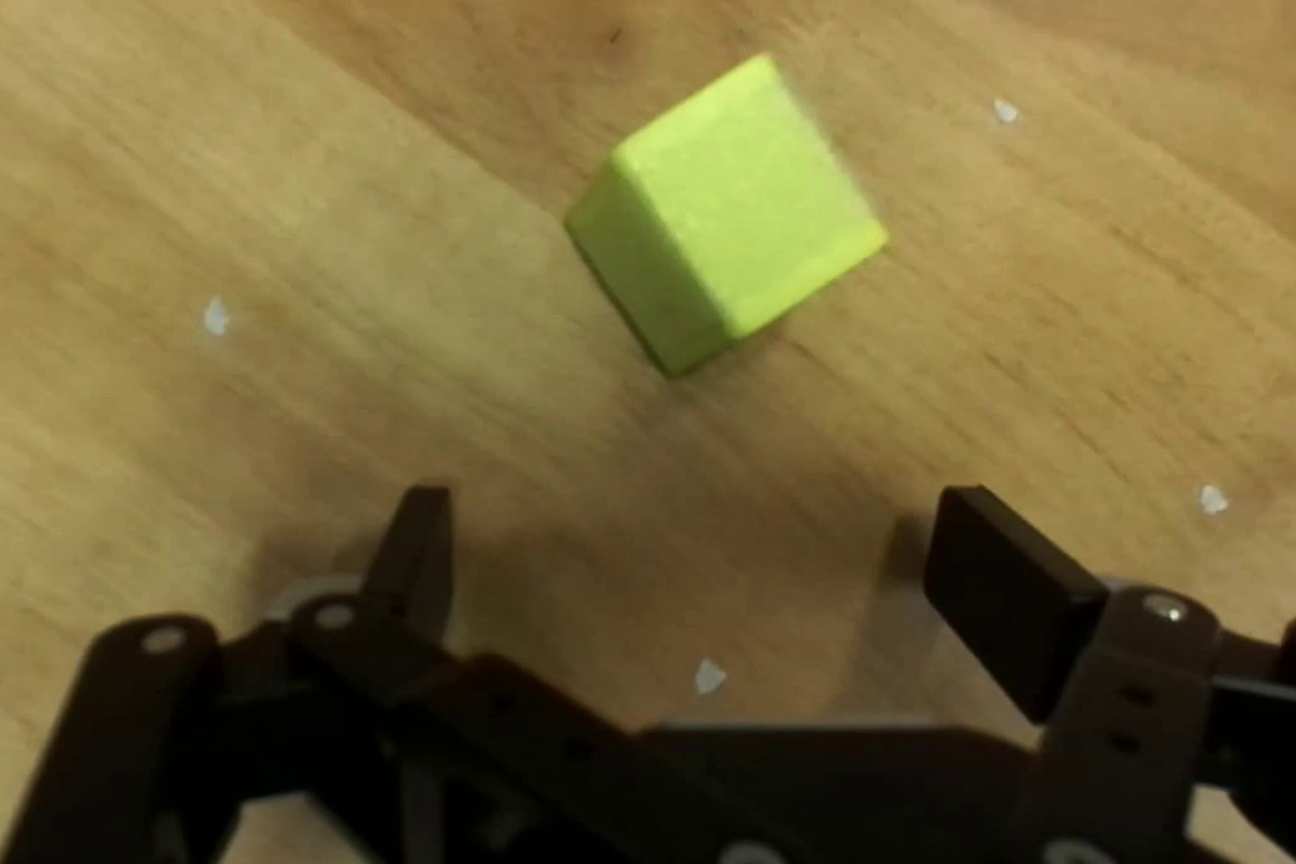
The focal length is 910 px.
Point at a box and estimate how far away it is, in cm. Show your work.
Pixel: (732, 211)
Endpoints: (605, 292), (829, 144)
Size in pixels = √((829 − 605)² + (292 − 144)²) = 268 px
Real size ≈ 4.3 cm
Distance from the camera = focal length × real size / size in pixels = 910 × 4.3 / 268 = 14.6 cm
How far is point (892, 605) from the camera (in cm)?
16.7
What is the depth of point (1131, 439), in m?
0.17
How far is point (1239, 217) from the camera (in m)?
0.17
